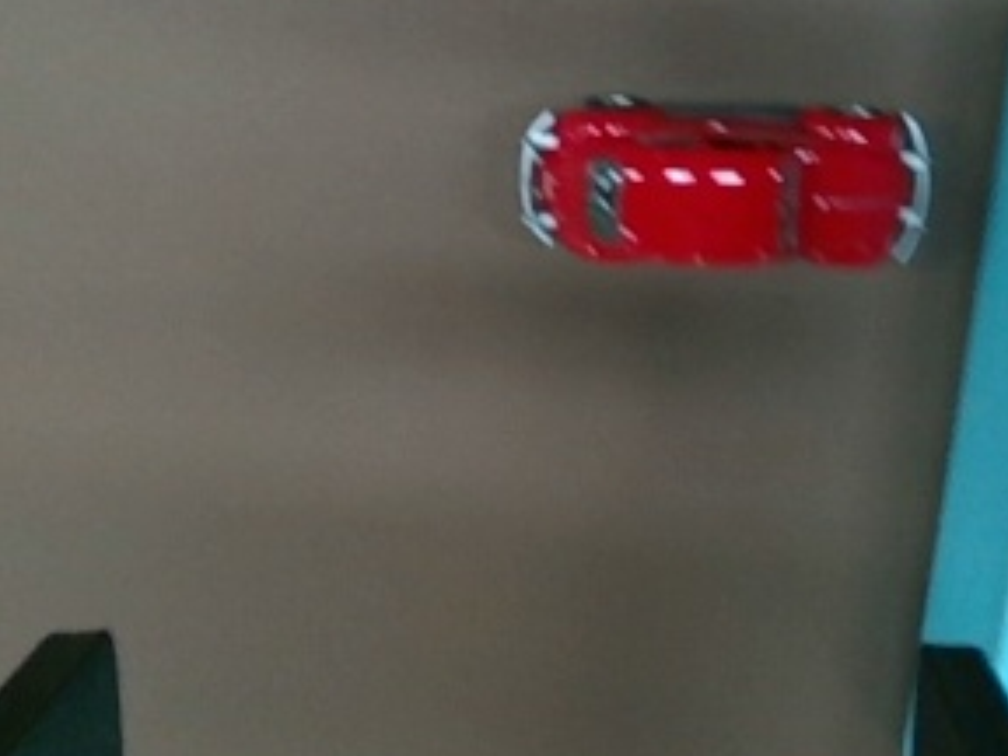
How long is the glossy red toy in reality? 0.117 metres
Planning a pinch grasp: is the glossy red toy narrower than the 0.06 metres finger gap? (yes/no) yes
Estimate depth: the glossy red toy. 0.370 metres
